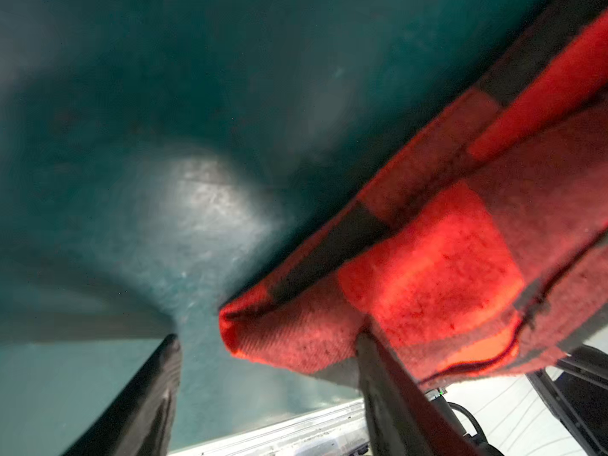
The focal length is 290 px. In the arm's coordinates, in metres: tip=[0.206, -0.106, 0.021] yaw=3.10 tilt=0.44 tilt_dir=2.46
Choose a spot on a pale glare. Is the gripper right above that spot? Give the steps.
Pale glare: at (205, 196)
Where the gripper would land: (267, 360)
Offset right in the image ≈ -0.009 m
Offset up in the image ≈ 0.056 m
Image right, in the arm's axes = (cos(yaw), sin(yaw)) = (cos(3.10), sin(3.10)) = (-0.999, 0.042)
Image up, in the arm's axes = (-sin(yaw), cos(yaw)) = (-0.042, -0.999)
Move = offset right * image right + offset up * image up = -0.009 * (-0.999, 0.042) + 0.056 * (-0.042, -0.999) = (0.007, -0.056) m
Target = tip + move = (0.206, -0.106) + (0.007, -0.056) = (0.213, -0.162) m
Distance to move = sqrt(0.007^2 + (-0.056)^2) = 0.056 m
Lined up (within 0.02 m)? 0.056 >= 0.02, so no
